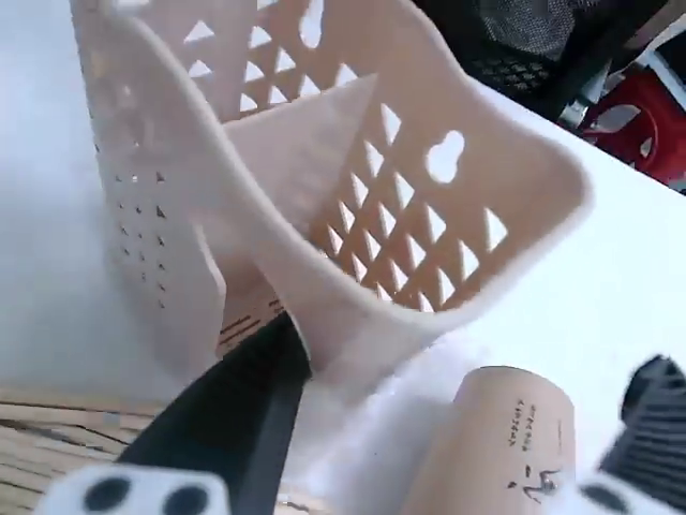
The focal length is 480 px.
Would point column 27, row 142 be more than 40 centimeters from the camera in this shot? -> no
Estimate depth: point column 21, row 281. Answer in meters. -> 0.218 meters or so.
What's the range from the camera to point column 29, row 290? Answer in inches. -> Approximately 8.6 inches.
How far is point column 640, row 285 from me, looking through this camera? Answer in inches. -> Point column 640, row 285 sits about 12.9 inches away.
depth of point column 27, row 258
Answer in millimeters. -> 222 millimeters, roughly.
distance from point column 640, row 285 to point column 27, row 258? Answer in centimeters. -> About 36.0 centimeters, straight-line.
